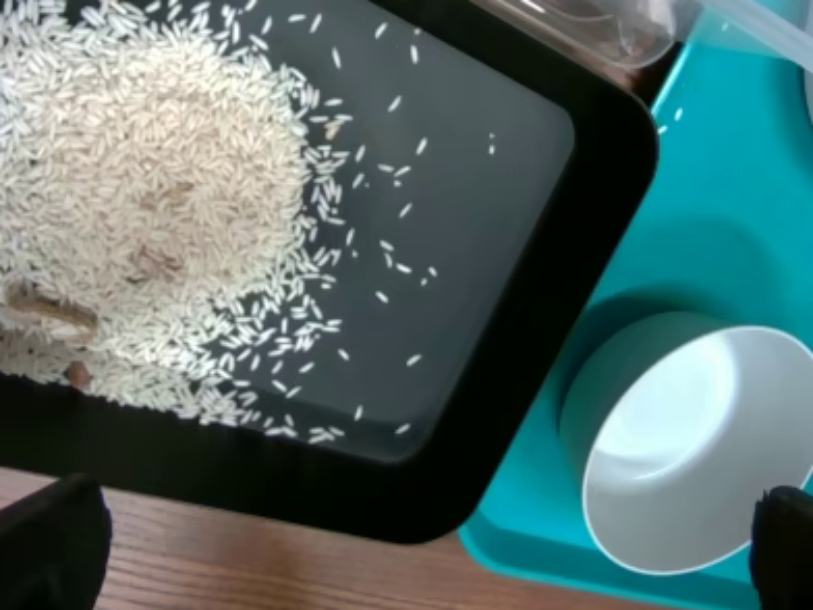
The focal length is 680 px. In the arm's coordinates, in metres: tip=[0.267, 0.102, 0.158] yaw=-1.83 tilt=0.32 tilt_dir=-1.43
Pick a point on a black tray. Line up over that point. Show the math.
Black tray: at (517, 220)
Going straight down, the gripper lands at: (296, 221)
Error right in the picture ≈ 0.088 m
Error up in the picture ≈ -0.007 m
Picture right, in the arm's axes = (cos(yaw), sin(yaw)) = (cos(-1.83), sin(-1.83)) = (-0.256, -0.967)
Picture up, in the arm's axes = (-sin(yaw), cos(yaw)) = (0.967, -0.256)
Move = error right * picture right + error up * picture up = 0.088 * (-0.256, -0.967) + (-0.007) * (0.967, -0.256) = (-0.029, -0.083) m
Goal = tip + move = (0.267, 0.102) + (-0.029, -0.083) = (0.238, 0.019) m
Distance to move = sqrt((-0.029)^2 + (-0.083)^2) = 0.088 m
Lined up before moving (within 0.02 m)? 0.088 >= 0.02, so no
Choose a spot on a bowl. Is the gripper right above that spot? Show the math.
Bowl: at (695, 399)
Going straight down, the gripper lands at: (296, 221)
Error right in the picture ≈ 0.186 m
Error up in the picture ≈ -0.102 m
Picture right, in the arm's axes = (cos(yaw), sin(yaw)) = (cos(-1.83), sin(-1.83)) = (-0.256, -0.967)
Picture up, in the arm's axes = (-sin(yaw), cos(yaw)) = (0.967, -0.256)
Move = error right * picture right + error up * picture up = 0.186 * (-0.256, -0.967) + (-0.102) * (0.967, -0.256) = (-0.146, -0.154) m
Goal = tip + move = (0.267, 0.102) + (-0.146, -0.154) = (0.121, -0.052) m
Distance to move = sqrt((-0.146)^2 + (-0.154)^2) = 0.212 m
Lined up (within 0.02 m)? 0.212 >= 0.02, so no
